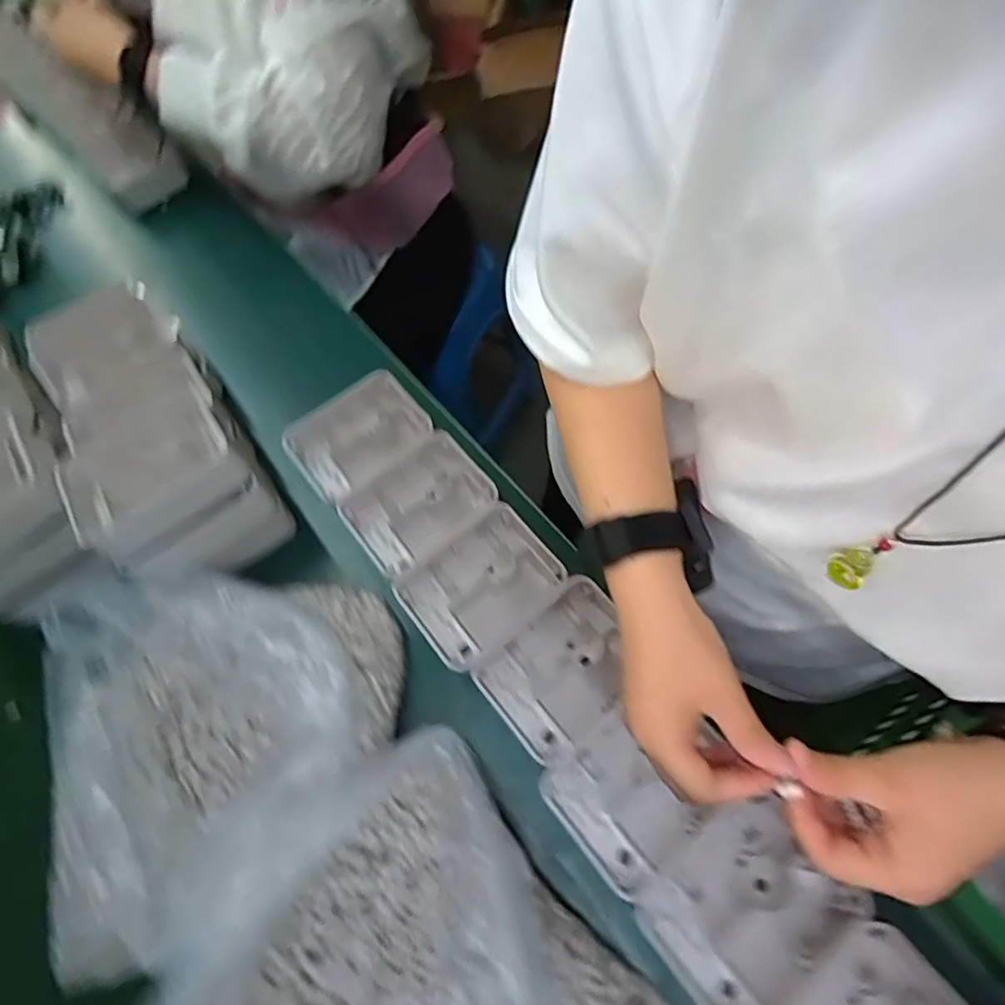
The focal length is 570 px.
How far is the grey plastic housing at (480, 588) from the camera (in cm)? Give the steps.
Edge pixels: (422, 634), (538, 538)
Real size ≈ 13.3 cm
Size in pixels = √((538 − 422)² + (634 − 538)²) = 151 px
Depth = focal length × real size ÷ size in pixels = 570 × 13.3 ÷ 151 = 50.2 cm
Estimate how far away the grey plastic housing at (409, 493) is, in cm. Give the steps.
Edge pixels: (362, 547), (474, 461)
Real size ≈ 13.5 cm
Size in pixels = √((474 − 362)² + (547 − 461)²) = 141 px
Depth = focal length × real size ÷ size in pixels = 570 × 13.5 ÷ 141 = 54.6 cm
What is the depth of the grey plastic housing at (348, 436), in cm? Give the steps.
Edge pixels: (303, 476), (411, 396)
Real size ≈ 13.6 cm
Size in pixels = √((411 − 303)² + (476 − 396)²) = 134 px
Depth = focal length × real size ÷ size in pixels = 570 × 13.6 ÷ 134 = 57.9 cm
